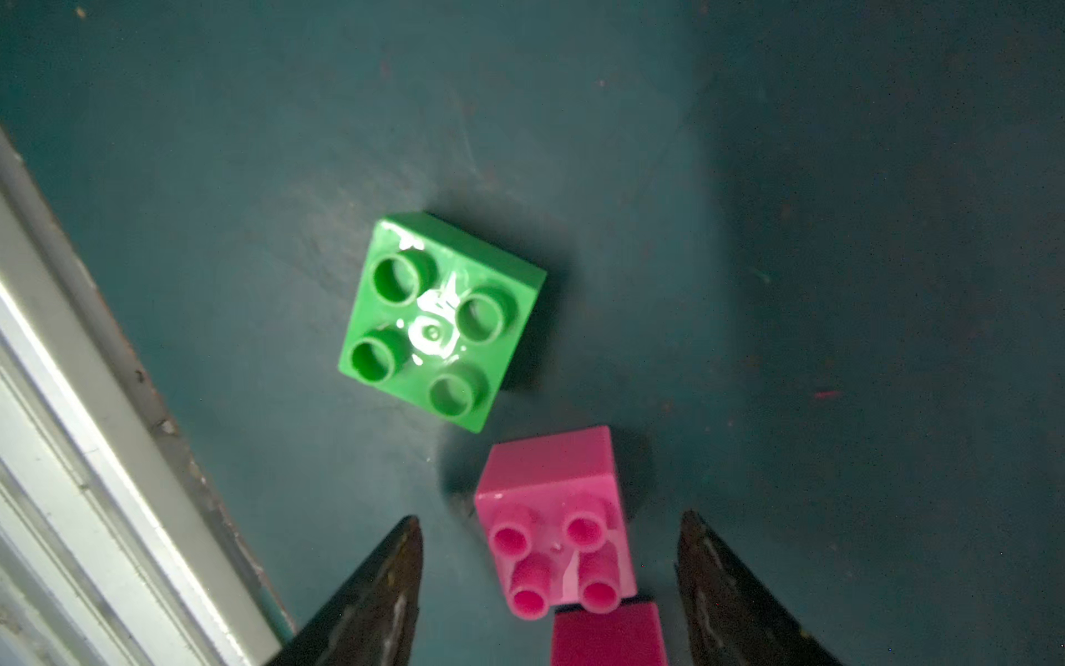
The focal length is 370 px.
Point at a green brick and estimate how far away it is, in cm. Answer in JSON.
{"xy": [445, 299], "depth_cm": 7.1}
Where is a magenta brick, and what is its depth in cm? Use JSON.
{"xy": [549, 498], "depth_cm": 8.0}
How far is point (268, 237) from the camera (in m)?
0.093
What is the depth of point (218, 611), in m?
0.128
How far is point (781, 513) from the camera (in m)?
0.099
